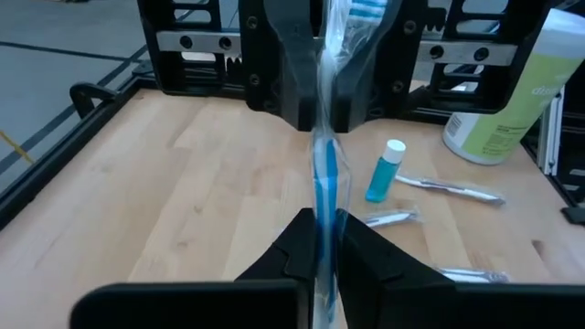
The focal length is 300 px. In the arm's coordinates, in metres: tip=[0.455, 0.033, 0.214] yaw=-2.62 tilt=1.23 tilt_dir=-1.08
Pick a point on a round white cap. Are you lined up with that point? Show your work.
Round white cap: at (395, 150)
Going straight down, the gripper lands at: (322, 219)
Error right in the picture ≈ 0.115 m
Error up in the picture ≈ 0.207 m
Picture right, in the arm's axes = (cos(yaw), sin(yaw)) = (cos(-2.62), sin(-2.62)) = (-0.867, -0.498)
Picture up, in the arm's axes = (-sin(yaw), cos(yaw)) = (0.498, -0.867)
Move = error right * picture right + error up * picture up = 0.115 * (-0.867, -0.498) + 0.207 * (0.498, -0.867) = (0.003, -0.237) m
Goal = tip + move = (0.455, 0.033) + (0.003, -0.237) = (0.458, -0.204) m
Length of the move = sqrt(0.003^2 + (-0.237)^2) = 0.237 m
Lined up (within 0.02 m)? 0.237 >= 0.02, so no
